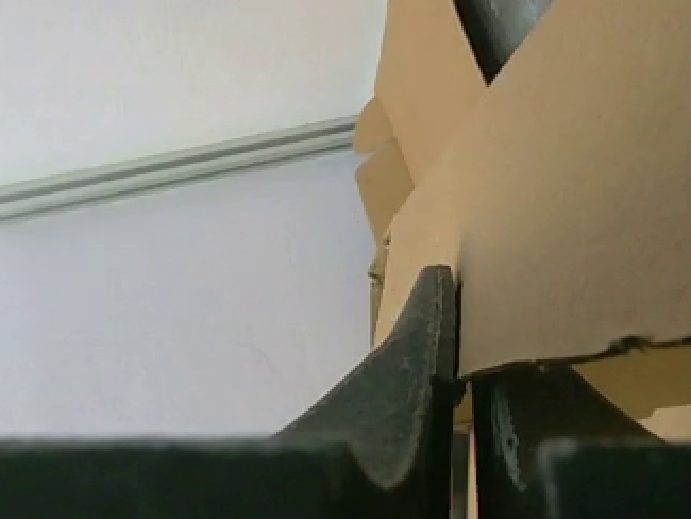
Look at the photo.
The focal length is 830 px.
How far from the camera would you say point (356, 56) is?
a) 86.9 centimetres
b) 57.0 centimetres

a) 86.9 centimetres

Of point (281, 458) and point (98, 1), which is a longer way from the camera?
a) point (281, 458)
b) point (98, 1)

b) point (98, 1)

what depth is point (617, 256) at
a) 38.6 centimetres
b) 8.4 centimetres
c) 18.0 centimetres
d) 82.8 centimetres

b) 8.4 centimetres

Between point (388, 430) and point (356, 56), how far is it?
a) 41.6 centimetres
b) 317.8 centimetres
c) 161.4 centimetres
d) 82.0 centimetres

d) 82.0 centimetres

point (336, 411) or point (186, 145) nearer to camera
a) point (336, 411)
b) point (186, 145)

a) point (336, 411)

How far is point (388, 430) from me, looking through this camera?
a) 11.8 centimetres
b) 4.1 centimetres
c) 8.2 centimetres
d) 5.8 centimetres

c) 8.2 centimetres

